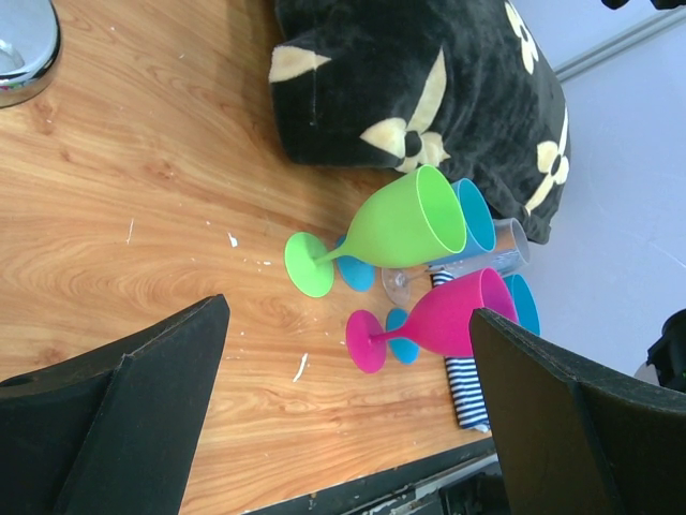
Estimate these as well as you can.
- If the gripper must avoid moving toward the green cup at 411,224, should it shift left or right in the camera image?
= left
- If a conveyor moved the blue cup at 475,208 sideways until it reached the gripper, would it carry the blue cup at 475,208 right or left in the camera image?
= left
